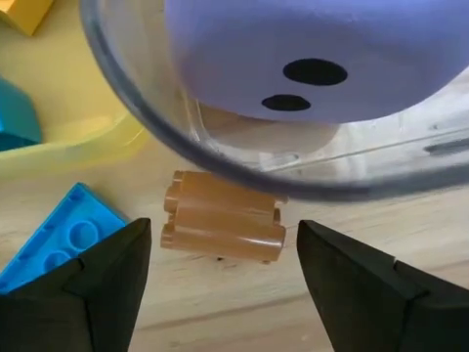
How long is the brown curved block at (222, 224) please (meters)? Just the number. -> 0.042
Measure the width of the brown curved block at (222, 224) from the image. Use meters. Just the number. -> 0.027
